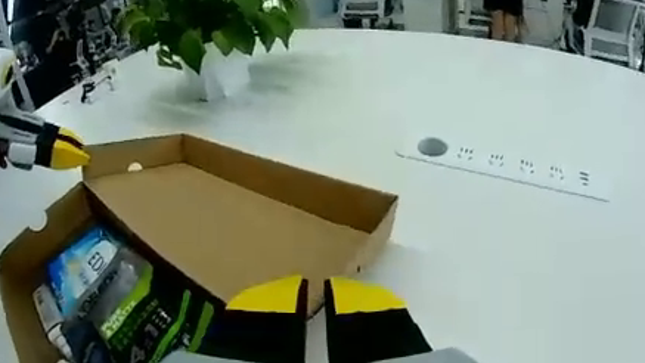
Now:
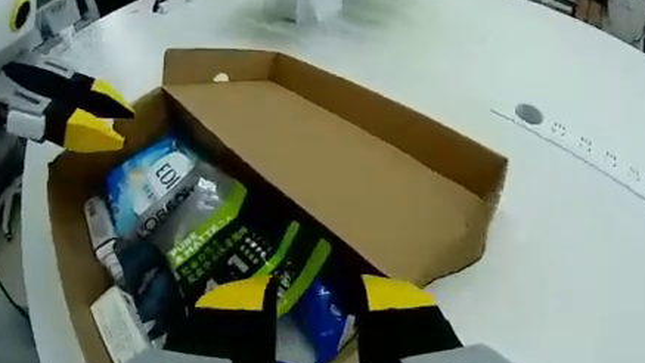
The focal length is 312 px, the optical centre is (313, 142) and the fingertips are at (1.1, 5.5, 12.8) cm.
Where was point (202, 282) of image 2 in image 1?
[128, 349]
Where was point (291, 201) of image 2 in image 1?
[184, 274]
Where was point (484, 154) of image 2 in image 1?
[374, 195]
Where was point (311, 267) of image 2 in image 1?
[202, 327]
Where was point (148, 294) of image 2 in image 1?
out of view
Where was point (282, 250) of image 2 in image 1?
[181, 315]
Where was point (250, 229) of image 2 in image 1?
[159, 301]
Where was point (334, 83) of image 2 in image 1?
[232, 157]
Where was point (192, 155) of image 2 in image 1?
[115, 242]
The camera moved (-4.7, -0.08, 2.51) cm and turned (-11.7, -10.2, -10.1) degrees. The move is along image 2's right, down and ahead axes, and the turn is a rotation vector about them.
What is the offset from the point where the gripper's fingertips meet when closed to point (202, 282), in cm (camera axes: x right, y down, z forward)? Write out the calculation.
Match in image 1: (128, 349)
Lens distortion: too large to triangulate
Depth by eye ≈ 16.2 cm
Right of the camera ≈ -6.5 cm
Down from the camera ≈ 8.3 cm
From the fingertips = (right, down, depth) - fingertips = (-6.5, 8.3, 16.2) - (1.1, 5.5, 12.8) = (-7.6, 2.8, 3.4) cm
If I closed now, would that point be between the fingertips? no
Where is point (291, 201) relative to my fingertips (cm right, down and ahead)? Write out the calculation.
Match in image 1: (184, 274)
Lens distortion: too large to triangulate
Depth by eye ≈ 17.1 cm
Right of the camera = (x - centre x) * depth / focal length = (291 - 313) * 17.1 / 312 = -1.2 cm
Down from the camera = (y - centre y) * depth / focal length = (201 - 142) * 17.1 / 312 = 3.2 cm
From the fingertips = (right, down, depth) - fingertips = (-1.2, 3.2, 17.1) - (1.1, 5.5, 12.8) = (-2.3, -2.3, 4.3) cm
If I closed now, would that point be between the fingertips? no
